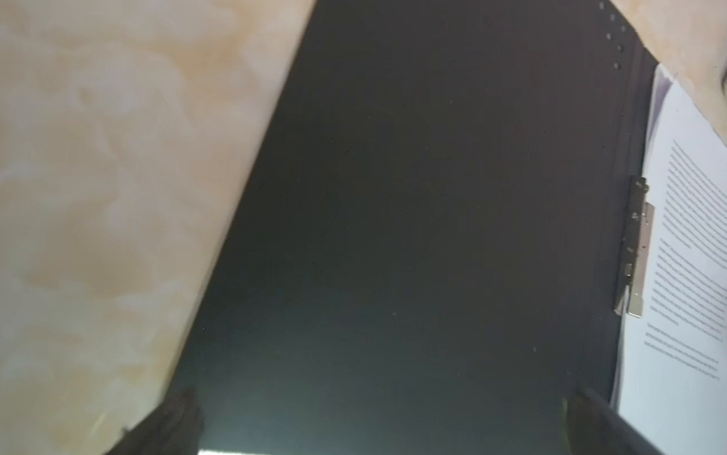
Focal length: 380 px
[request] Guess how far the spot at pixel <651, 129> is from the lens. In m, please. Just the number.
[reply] 0.290
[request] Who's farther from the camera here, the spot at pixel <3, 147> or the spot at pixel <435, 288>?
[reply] spot at pixel <435, 288>
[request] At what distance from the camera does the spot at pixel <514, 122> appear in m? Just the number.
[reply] 0.215
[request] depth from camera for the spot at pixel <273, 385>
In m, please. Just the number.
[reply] 0.153
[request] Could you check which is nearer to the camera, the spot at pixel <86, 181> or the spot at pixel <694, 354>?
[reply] spot at pixel <86, 181>
